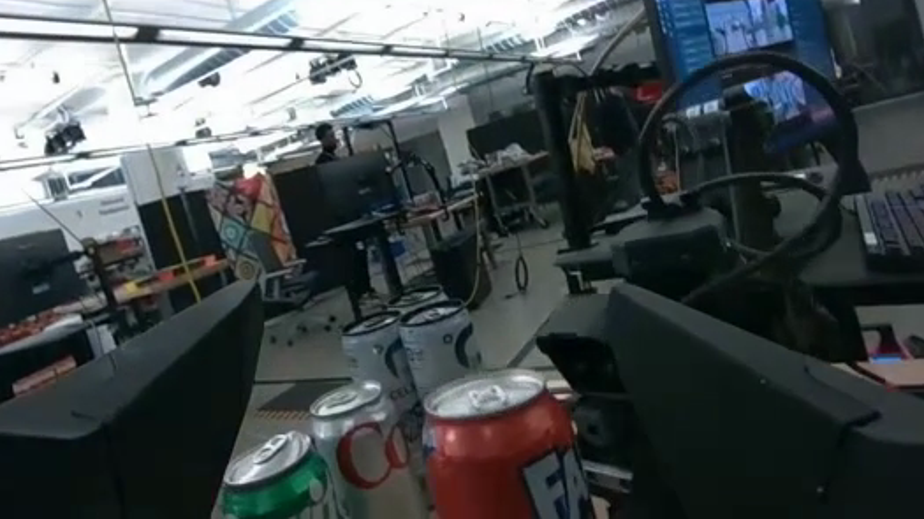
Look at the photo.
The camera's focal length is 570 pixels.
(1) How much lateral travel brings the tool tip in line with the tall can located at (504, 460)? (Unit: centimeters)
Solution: 3.4 right
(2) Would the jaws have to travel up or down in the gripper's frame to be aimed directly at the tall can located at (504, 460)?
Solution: down
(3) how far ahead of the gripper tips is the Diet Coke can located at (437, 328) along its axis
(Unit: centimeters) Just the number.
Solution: 26.9
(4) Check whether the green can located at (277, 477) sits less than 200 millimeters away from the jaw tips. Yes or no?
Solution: no
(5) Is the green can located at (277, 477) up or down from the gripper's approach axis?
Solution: down
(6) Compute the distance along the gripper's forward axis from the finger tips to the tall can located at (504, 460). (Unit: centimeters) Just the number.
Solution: 7.2
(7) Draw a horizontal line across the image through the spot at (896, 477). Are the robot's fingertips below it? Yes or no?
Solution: no
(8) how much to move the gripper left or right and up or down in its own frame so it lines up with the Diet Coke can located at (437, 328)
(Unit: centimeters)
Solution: 2.7 right and 17.2 down
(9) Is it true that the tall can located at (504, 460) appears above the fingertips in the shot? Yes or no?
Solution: no
